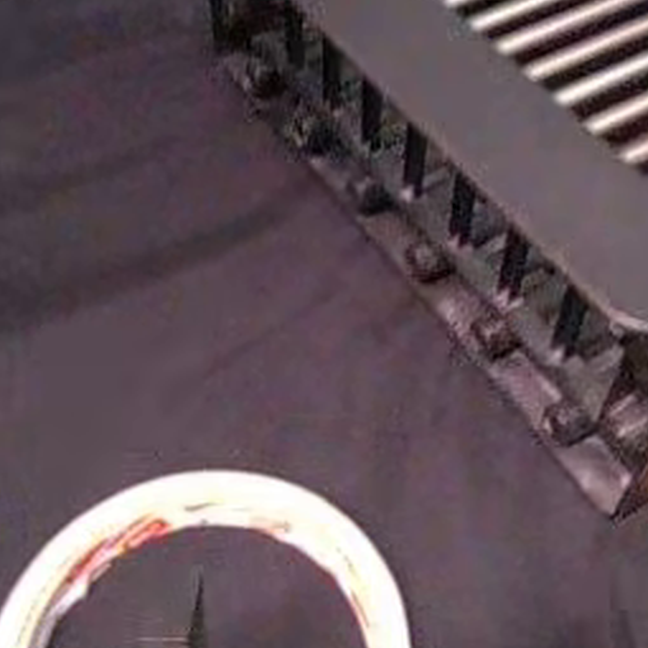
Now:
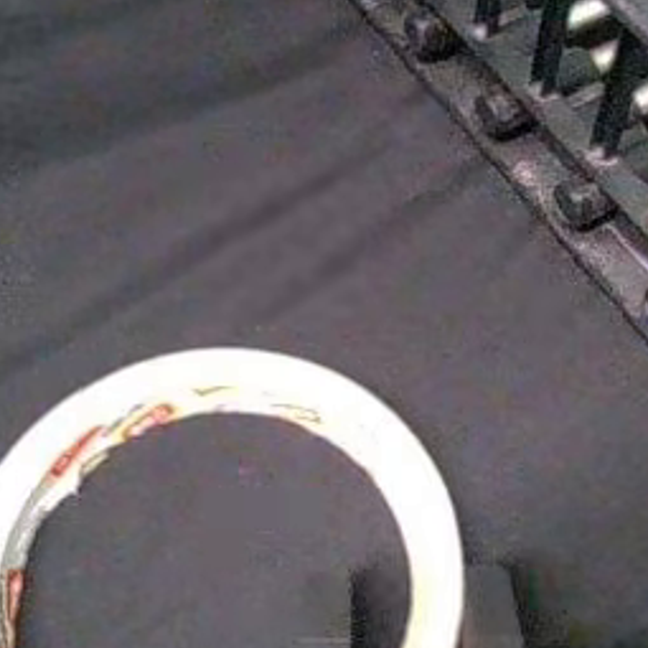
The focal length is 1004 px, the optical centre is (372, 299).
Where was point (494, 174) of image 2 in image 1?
[423, 311]
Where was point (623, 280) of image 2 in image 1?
[528, 400]
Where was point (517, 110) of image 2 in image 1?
[438, 259]
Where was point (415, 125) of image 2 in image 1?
[358, 271]
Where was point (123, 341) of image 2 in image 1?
[116, 461]
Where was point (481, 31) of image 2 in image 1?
[408, 193]
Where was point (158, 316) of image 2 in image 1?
[145, 438]
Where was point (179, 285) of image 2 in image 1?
[162, 412]
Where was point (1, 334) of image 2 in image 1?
[12, 456]
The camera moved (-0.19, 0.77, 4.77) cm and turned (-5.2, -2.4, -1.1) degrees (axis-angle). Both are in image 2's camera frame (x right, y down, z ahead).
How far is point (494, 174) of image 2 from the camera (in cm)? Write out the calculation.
Match in image 1: (423, 311)
Lens distortion: small
With the camera's turn undone = (423, 311) rotated by (5.2, 2.4, 1.1) degrees = (466, 221)
Disparity in y = 221 - 174 = 47 px
Pixels from centre = 221 - 299 = -78 px
Depth = (focal length * move down - pixels from centre * move ahead) / disparity = (1004 * 0.77 - (-78) * 4.77) / 47 = (773.08 - (-372.06)) / 47 = 1145.14 / 47 = 24.4 cm
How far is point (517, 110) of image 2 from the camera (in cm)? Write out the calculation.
Match in image 1: (438, 259)
Lens distortion: small
With the camera's turn undone = (438, 259) rotated by (5.2, 2.4, 1.1) degrees = (483, 169)
Disparity in y = 169 - 110 = 59 px
Pixels from centre = 169 - 299 = -130 px
Depth = (focal length * move down - pixels from centre * move ahead) / disparity = (1004 * 0.77 - (-130) * 4.77) / 59 = (773.08 - (-620.1)) / 59 = 1393.18 / 59 = 23.6 cm
